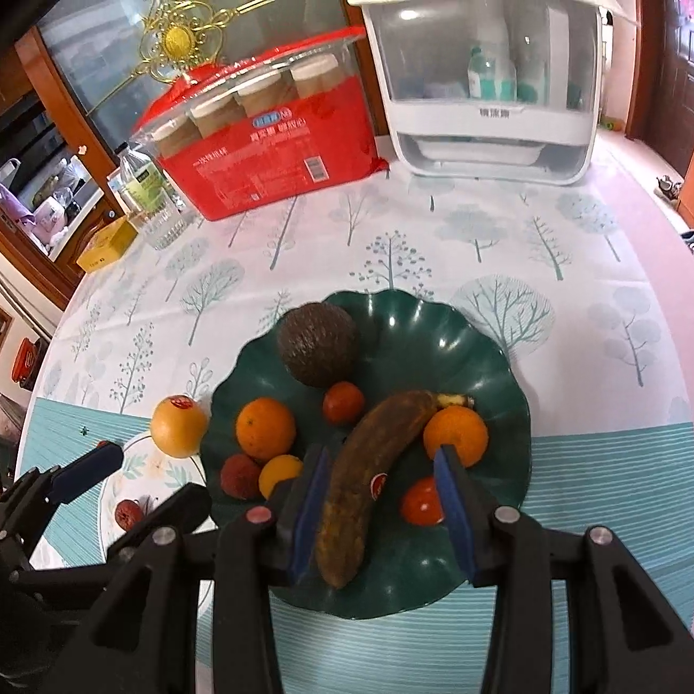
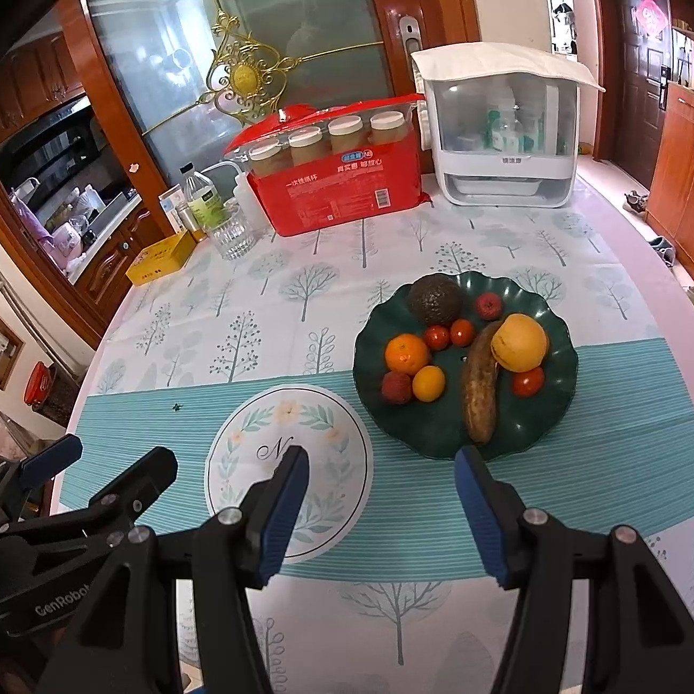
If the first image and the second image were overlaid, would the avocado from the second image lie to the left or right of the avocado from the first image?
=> right
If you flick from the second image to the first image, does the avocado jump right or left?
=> left
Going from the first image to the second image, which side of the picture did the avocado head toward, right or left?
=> right
